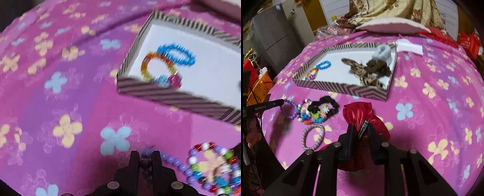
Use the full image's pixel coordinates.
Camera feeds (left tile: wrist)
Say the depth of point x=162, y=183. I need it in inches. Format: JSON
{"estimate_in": 2.7}

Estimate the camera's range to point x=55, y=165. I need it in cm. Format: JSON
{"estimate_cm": 15.6}

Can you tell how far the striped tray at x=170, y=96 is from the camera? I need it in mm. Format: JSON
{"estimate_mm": 180}

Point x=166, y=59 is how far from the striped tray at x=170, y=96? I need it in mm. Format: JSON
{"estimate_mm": 93}

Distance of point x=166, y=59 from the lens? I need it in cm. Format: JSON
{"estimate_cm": 24.7}

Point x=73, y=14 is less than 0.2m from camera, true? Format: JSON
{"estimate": false}

